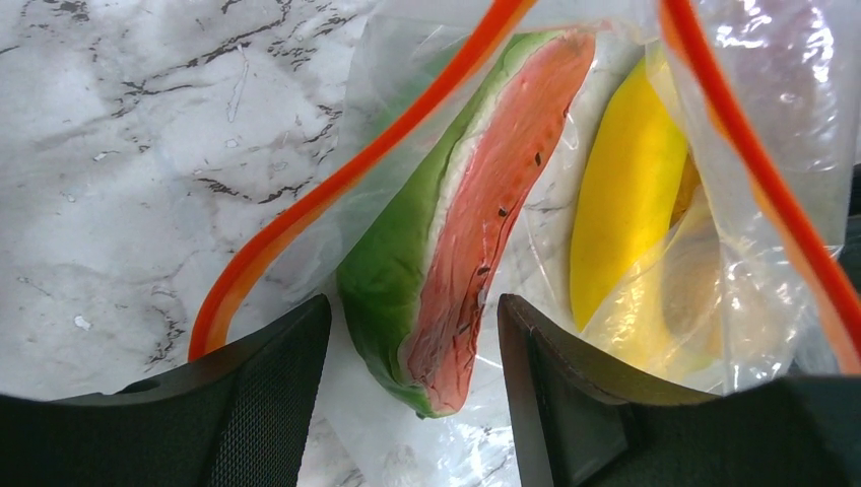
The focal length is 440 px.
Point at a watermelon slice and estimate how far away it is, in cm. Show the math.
Position in the image: (416, 269)
Edge pixels: (383, 384), (512, 37)
Span in pixels = √((512 − 383)² + (384 − 37)²) = 370 px
Physical span ≈ 11.2 cm
Depth = focal length × physical span ÷ span in pixels = 440 × 11.2 ÷ 370 = 13.3 cm
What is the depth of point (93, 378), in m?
0.13
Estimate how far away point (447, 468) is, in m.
0.21
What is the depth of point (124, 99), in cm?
10.9
